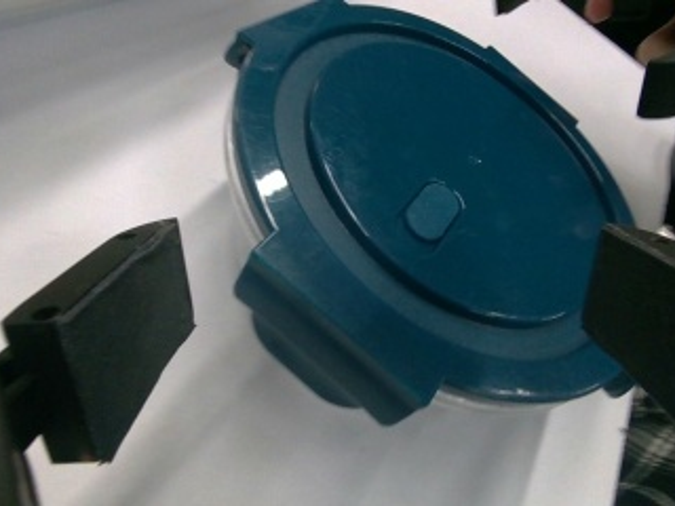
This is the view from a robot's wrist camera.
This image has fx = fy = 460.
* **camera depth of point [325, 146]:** 12 cm
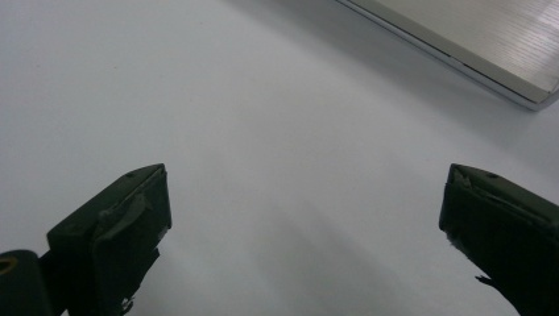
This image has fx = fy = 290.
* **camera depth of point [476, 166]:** 16 cm
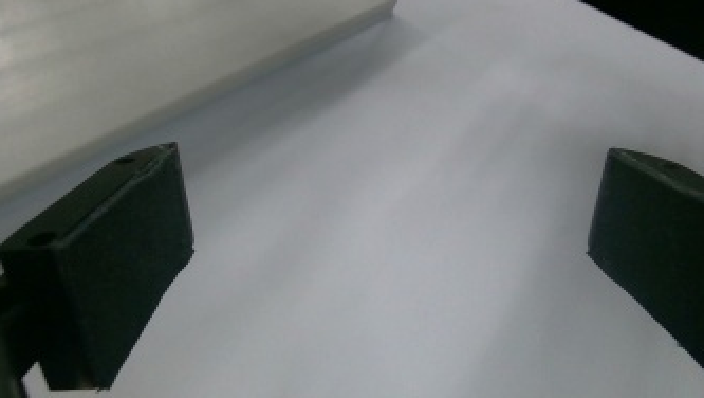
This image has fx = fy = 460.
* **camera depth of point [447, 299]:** 23 cm
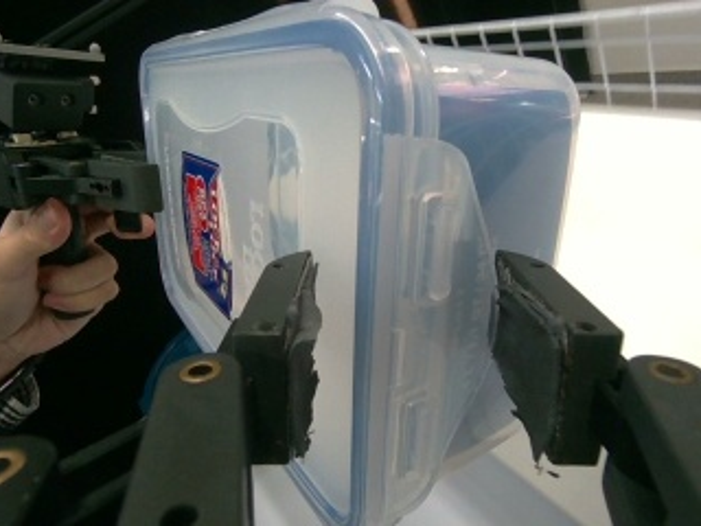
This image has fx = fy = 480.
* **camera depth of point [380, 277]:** 9 cm
